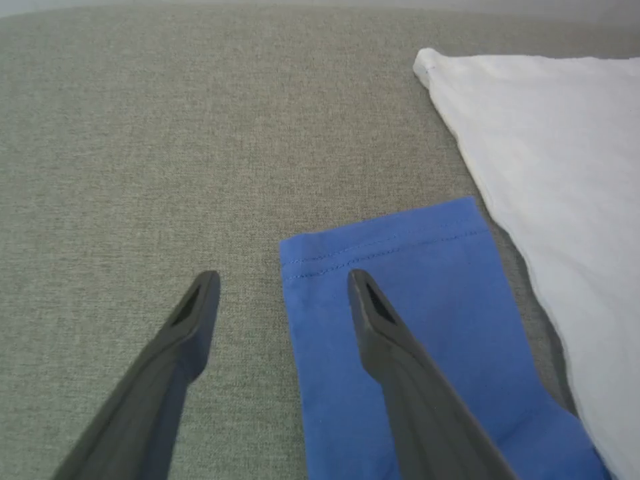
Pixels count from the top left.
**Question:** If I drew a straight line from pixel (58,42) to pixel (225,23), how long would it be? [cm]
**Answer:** 13.0 cm

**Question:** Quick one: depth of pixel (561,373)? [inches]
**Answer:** 6.3 in

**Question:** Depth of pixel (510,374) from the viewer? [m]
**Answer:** 0.152 m

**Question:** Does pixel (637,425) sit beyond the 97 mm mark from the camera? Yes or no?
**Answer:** yes

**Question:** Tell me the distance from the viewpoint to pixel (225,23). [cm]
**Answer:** 24.9 cm

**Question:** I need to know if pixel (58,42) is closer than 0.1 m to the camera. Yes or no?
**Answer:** no

